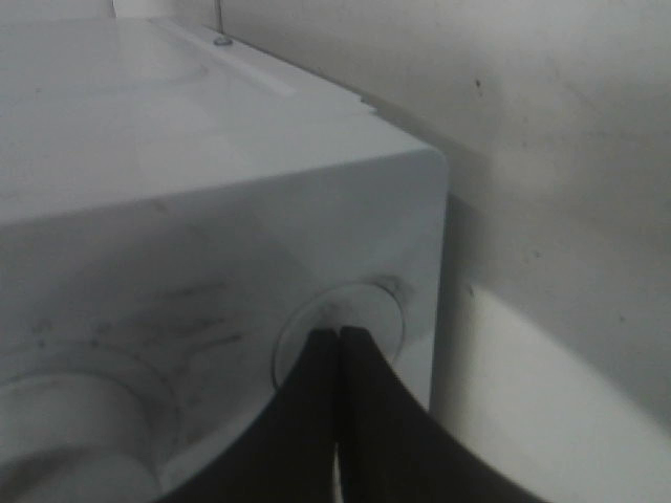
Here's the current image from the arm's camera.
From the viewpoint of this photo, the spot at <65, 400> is 90 mm away.
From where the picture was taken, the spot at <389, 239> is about 122 mm away.
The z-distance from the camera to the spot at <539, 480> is 141 mm.
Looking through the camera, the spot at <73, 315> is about 95 mm away.
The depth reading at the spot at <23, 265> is 88 mm.
